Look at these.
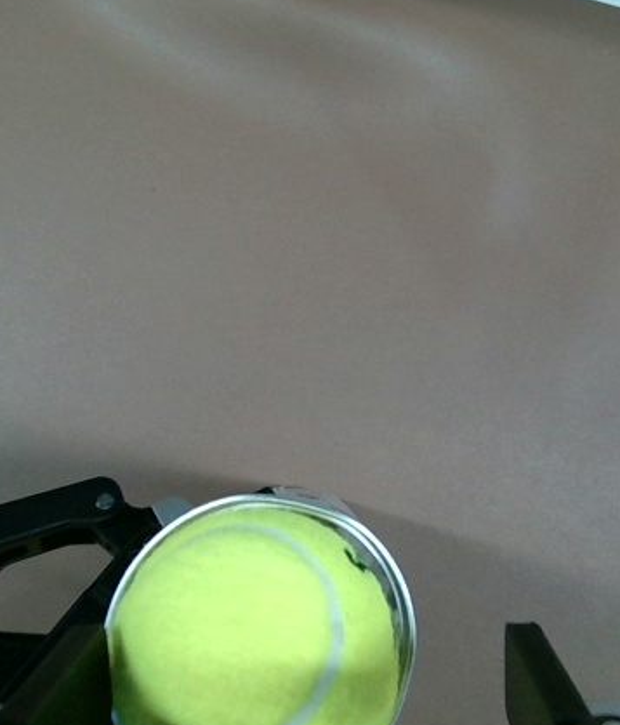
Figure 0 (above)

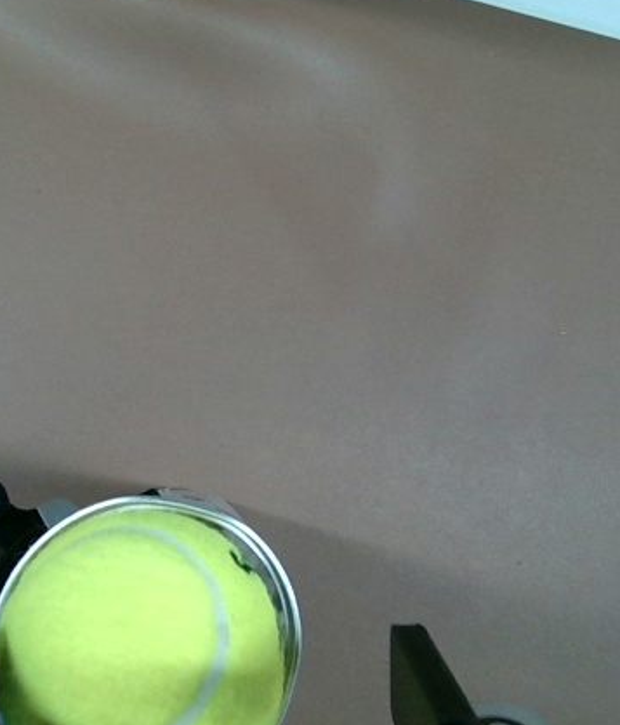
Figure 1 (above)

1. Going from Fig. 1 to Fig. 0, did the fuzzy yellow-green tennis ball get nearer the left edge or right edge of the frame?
right edge
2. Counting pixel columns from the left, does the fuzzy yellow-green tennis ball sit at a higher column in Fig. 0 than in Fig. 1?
yes
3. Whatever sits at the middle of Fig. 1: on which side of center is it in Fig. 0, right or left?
right
